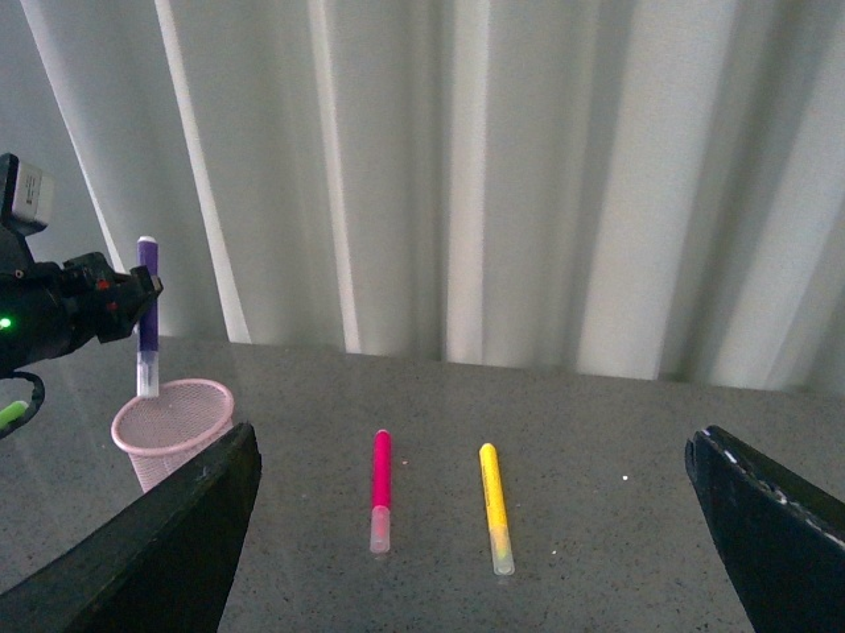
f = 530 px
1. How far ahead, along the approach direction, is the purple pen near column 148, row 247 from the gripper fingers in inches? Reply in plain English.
The purple pen near column 148, row 247: 11.9 inches.
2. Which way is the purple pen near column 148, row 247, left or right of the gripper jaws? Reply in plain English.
Left for the purple pen near column 148, row 247.
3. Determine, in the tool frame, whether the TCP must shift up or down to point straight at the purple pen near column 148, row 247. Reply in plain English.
Shift down.
